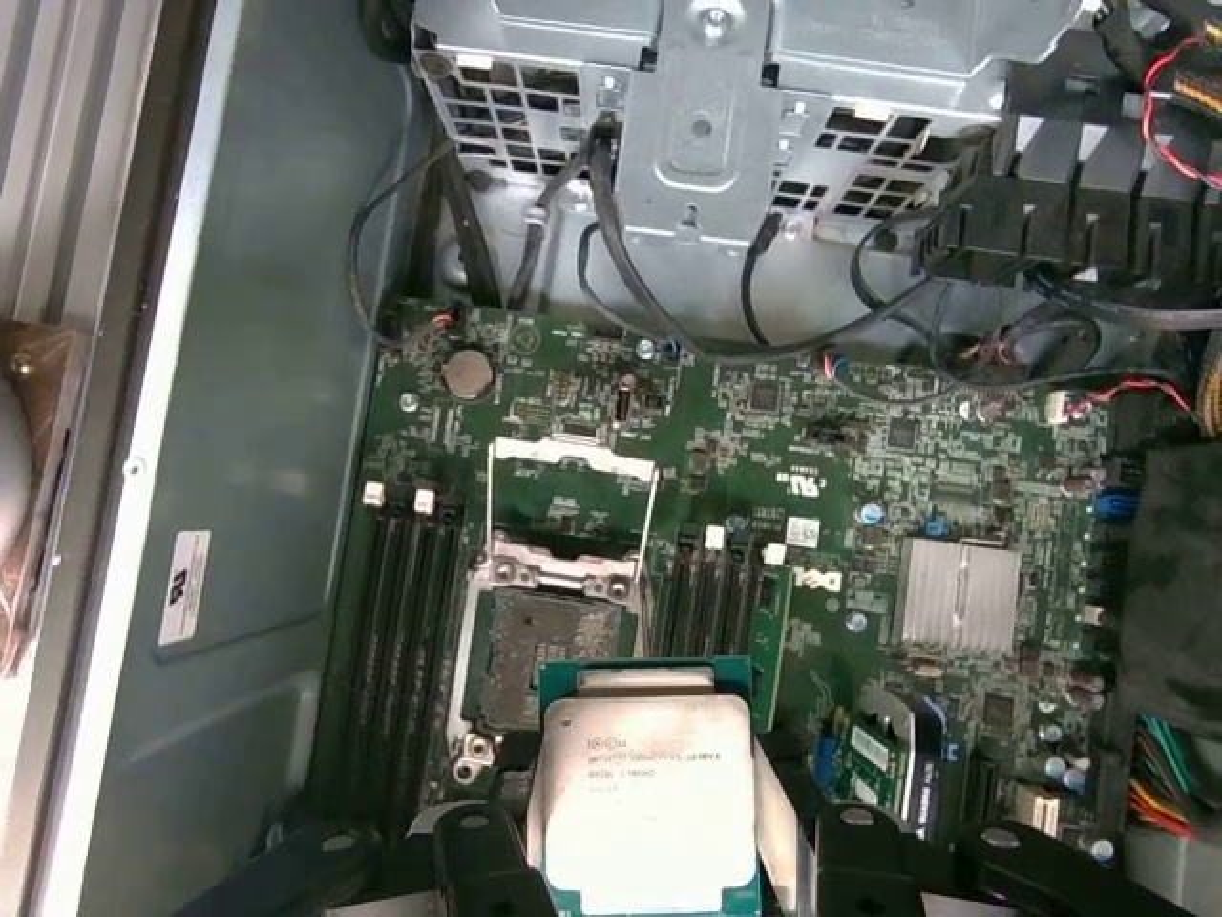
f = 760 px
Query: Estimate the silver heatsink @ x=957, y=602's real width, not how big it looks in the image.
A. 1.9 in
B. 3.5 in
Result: A. 1.9 in
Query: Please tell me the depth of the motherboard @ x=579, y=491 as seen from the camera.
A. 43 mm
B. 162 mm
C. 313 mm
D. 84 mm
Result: C. 313 mm
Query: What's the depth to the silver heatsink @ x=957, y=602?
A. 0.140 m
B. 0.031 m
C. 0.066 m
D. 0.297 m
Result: D. 0.297 m
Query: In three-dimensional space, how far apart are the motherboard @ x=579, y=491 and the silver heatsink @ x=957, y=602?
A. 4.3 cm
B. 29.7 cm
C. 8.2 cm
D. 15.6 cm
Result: D. 15.6 cm
